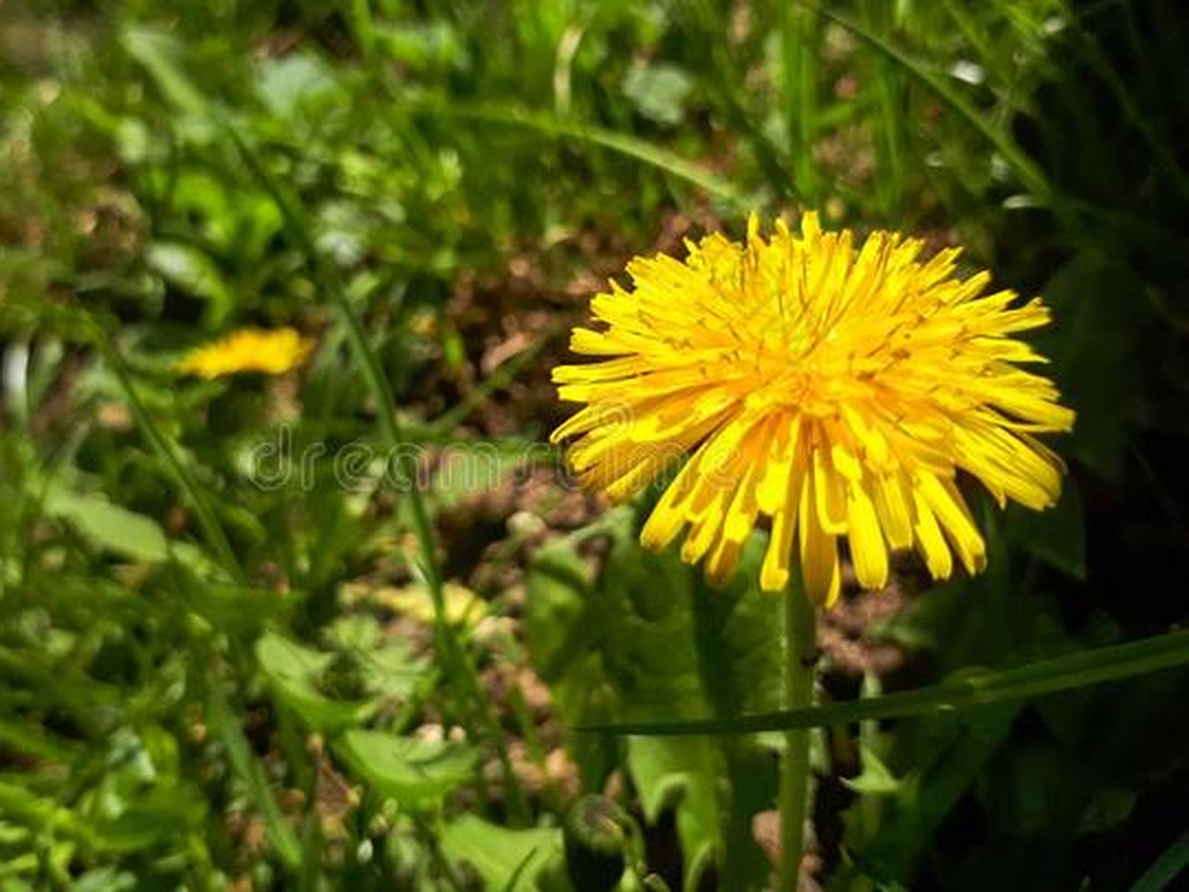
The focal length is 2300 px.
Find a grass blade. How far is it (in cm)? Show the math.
Pixel: (408, 472)
Endpoints: (230, 128), (527, 816)
Size in pixels = √((527 - 230)² + (816 - 128)²) = 749 px
Physical size ≈ 9.0 cm
Depth = focal length × physical size / size in pixels = 2300 × 9.0 / 749 = 27.6 cm
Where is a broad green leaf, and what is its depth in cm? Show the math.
Pixel: (406, 765)
Endpoints: (335, 752), (470, 776)
Size in pixels = √((470 - 335)² + (776 - 752)²) = 137 px
Physical size ≈ 1.6 cm
Depth = focal length × physical size / size in pixels = 2300 × 1.6 / 137 = 26.9 cm
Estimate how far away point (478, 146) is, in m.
0.38
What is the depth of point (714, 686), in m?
0.28
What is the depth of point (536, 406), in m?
0.35
